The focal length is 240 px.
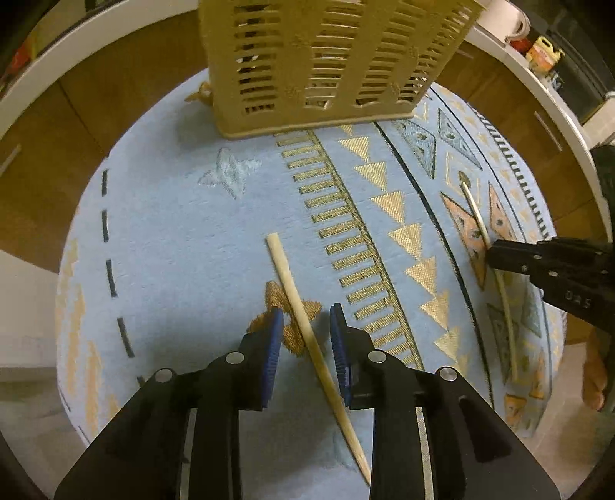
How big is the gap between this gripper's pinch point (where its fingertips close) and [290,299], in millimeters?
14

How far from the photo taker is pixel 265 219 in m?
0.14

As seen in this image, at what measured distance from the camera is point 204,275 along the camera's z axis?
0.13m

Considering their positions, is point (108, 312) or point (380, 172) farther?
point (380, 172)

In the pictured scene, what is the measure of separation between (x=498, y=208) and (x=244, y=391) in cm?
26.0

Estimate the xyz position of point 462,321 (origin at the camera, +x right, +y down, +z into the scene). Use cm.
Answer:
(11.5, 4.9, 14.4)

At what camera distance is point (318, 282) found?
13.7cm

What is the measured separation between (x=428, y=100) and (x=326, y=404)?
12.16 inches

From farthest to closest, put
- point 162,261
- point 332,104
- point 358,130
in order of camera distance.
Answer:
1. point 358,130
2. point 332,104
3. point 162,261

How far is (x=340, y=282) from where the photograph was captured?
13.9 cm

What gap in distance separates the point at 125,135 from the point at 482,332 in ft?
1.14

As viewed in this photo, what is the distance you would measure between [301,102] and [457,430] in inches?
7.31

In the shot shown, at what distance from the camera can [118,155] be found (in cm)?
14.0

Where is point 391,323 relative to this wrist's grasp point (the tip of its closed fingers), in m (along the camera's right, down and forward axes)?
(0.052, 0.008, 0.006)

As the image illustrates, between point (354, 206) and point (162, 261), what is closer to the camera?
point (162, 261)

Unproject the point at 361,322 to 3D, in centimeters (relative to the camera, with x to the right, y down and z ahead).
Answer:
(3.2, 4.0, 13.5)

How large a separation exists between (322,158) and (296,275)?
3.39 inches

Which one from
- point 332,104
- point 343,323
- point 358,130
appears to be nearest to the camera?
point 343,323

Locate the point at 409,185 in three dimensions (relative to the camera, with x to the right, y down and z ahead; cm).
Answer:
(7.8, -5.4, 16.5)

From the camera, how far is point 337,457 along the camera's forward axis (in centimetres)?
11.0

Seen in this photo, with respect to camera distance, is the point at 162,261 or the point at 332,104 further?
the point at 332,104

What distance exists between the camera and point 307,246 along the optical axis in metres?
0.14

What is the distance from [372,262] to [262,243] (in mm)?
69

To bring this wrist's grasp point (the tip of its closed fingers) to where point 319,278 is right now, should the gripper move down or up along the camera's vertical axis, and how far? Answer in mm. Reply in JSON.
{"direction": "up", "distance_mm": 21}

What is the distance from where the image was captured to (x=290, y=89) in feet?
0.41

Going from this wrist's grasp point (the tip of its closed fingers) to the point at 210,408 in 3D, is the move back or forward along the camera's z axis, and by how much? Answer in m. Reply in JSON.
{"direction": "back", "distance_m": 0.077}

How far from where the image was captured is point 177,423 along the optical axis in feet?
0.17
